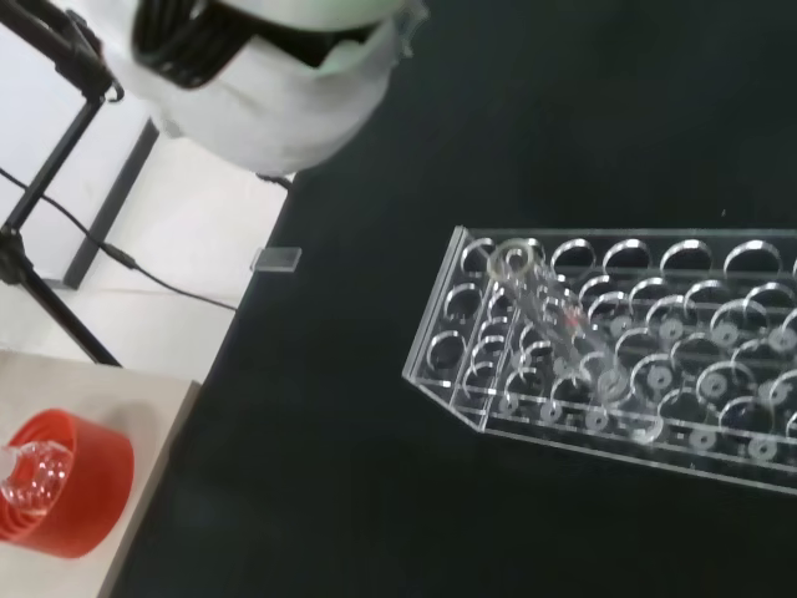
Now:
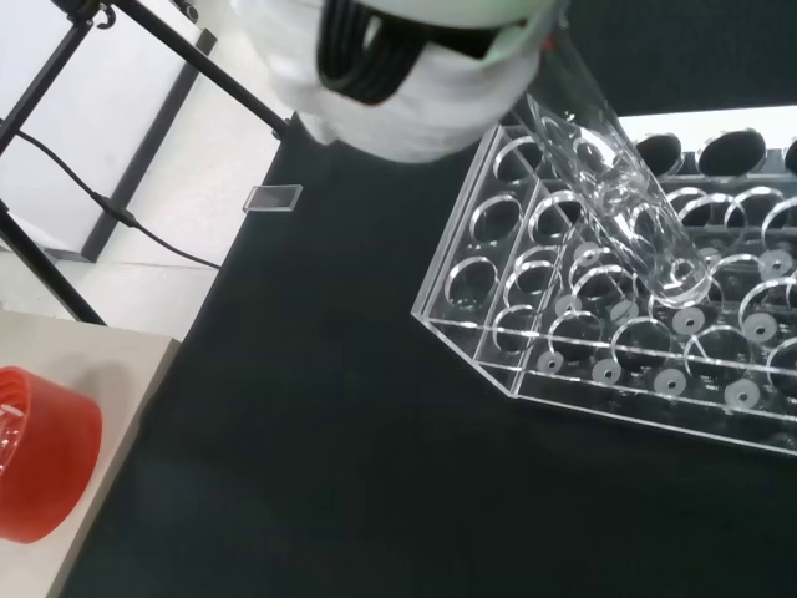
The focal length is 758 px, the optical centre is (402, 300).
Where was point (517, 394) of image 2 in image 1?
[484, 429]
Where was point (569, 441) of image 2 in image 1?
[522, 466]
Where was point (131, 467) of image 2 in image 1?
[163, 492]
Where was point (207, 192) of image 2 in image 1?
[186, 221]
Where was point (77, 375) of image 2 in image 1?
[107, 412]
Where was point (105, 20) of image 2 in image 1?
[114, 95]
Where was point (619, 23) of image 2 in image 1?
[558, 128]
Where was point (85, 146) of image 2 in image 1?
[66, 178]
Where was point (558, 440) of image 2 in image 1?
[514, 465]
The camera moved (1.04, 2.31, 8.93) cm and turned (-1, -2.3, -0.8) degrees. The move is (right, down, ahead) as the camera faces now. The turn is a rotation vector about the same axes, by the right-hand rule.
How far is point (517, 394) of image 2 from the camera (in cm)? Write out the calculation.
In image 1: (484, 429)
Lens distortion: small
With the camera's turn undone = (484, 429) rotated by (1, 2.3, 0.8) degrees = (513, 417)
Parallax in y = 417 - 394 = 23 px
Pixels from centre = 417 - 300 = 117 px
Depth = (focal length * move down - pixels from centre * move ahead) / parallax = (758 * 2.31 - 117 * 8.93) / 23 = (1750.98 - 1044.81) / 23 = 706.17 / 23 = 30.7 cm
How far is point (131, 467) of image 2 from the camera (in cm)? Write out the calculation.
In image 1: (163, 492)
Lens distortion: small
With the camera's turn undone = (163, 492) rotated by (1, 2.3, 0.8) degrees = (194, 473)
Parallax in x = 194 - 131 = 63 px
Pixels from centre = 194 - 402 = -208 px
Depth = (focal length * move right - pixels from centre * move ahead) / parallax = (758 * 1.04 - (-208) * 8.93) / 63 = (788.32 - (-1857.44)) / 63 = 2645.76 / 63 = 42.0 cm
